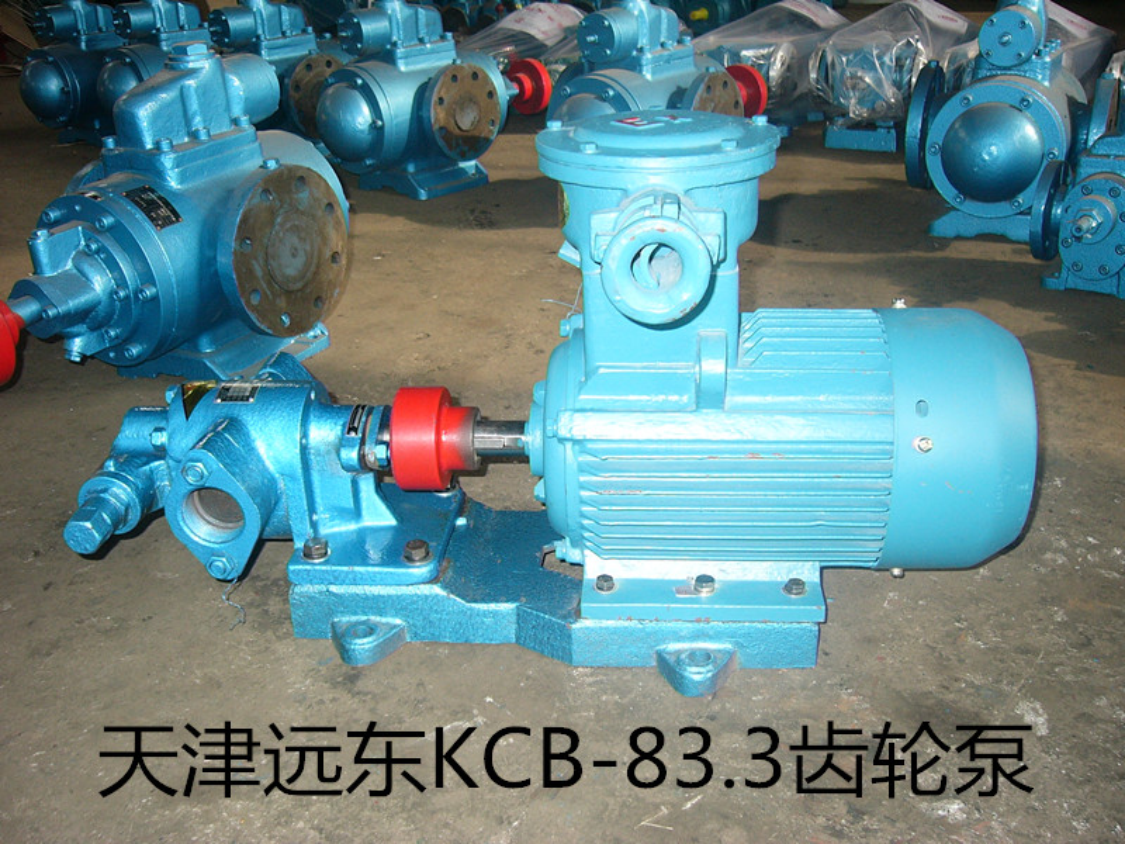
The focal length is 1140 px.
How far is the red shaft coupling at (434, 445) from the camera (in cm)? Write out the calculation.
Endpoints: (433, 386), (433, 491)
Real span ≈ 8.2 cm
Apparent span = 491 − 386 = 105 px
Depth = focal length × real span ÷ apparent span = 1140 × 8.2 ÷ 105 = 89.0 cm
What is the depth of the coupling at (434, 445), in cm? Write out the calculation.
Endpoints: (434, 386), (434, 491)
Real span ≈ 8.3 cm
Apparent span = 491 − 386 = 105 px
Depth = focal length × real span ÷ apparent span = 1140 × 8.3 ÷ 105 = 90.1 cm
